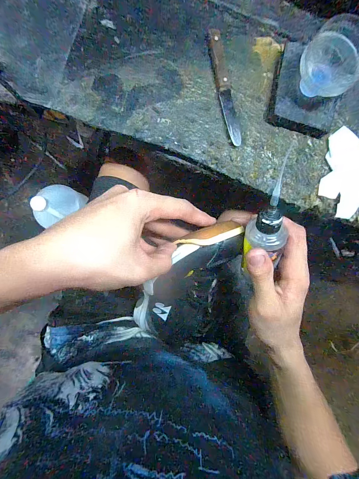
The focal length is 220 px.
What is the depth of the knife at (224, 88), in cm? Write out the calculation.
Opposite edges: (211, 29), (236, 147)
Real size across the line of sight ≈ 17.6 cm
Size in the image = sqrt((236 - 211)^2 + (147 - 29)^2) = 121 px
Depth = focal length * real size / size in the image = 220 * 17.6 / 121 = 32.0 cm
